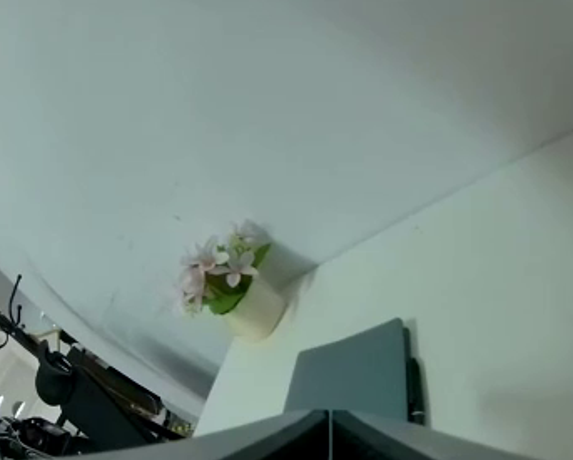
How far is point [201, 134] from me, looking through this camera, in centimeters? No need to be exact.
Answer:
43 cm.
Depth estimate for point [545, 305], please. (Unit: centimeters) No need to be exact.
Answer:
13 cm.
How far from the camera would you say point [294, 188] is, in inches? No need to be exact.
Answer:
17 in.
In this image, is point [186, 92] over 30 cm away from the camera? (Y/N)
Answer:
Y.
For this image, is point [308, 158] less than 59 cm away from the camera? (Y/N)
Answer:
Y.
